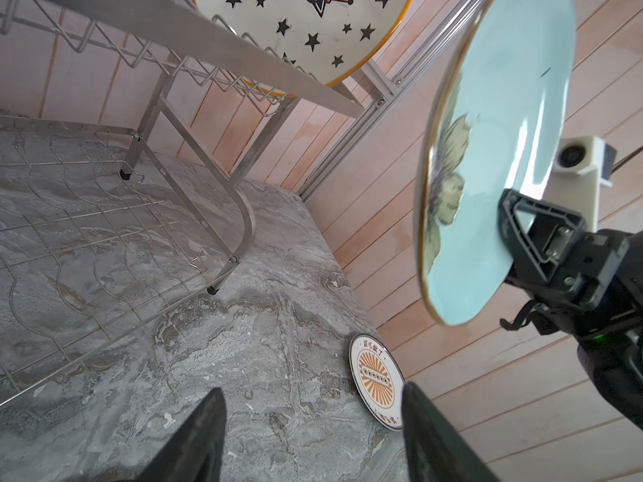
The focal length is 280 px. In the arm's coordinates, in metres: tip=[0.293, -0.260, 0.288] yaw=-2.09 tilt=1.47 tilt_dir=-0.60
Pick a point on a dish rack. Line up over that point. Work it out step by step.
Dish rack: at (69, 243)
Spot straight below the gripper: below the picture
Gap right in the picture ≈ -0.167 m
Gap up in the picture ≈ 0.224 m
Picture right, in the arm's axes = (cos(yaw), sin(yaw)) = (cos(-2.09), sin(-2.09)) = (-0.496, -0.868)
Picture up, in the arm's axes = (-sin(yaw), cos(yaw)) = (0.868, -0.496)
Move = gap right × picture right + gap up × picture up = -0.167 × (-0.496, -0.868) + 0.224 × (0.868, -0.496) = (0.277, 0.034) m
Goal = tip + move = (0.293, -0.260) + (0.277, 0.034) = (0.570, -0.226) m
Length of the move = √(0.277² + 0.034²) = 0.279 m
Lined up before the move (within 0.02 m)? 0.279 ≥ 0.02, so no
